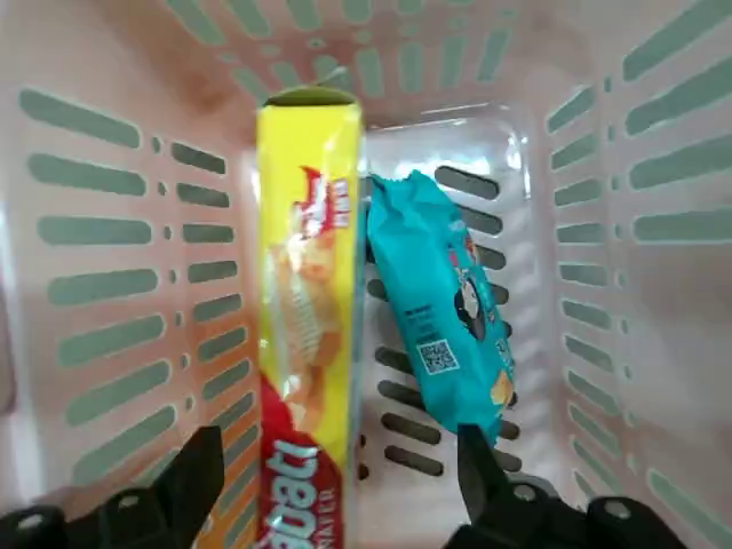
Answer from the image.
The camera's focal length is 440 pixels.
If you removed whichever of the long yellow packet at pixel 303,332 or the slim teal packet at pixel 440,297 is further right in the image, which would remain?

the long yellow packet

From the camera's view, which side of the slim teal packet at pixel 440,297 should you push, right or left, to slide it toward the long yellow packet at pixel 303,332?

right

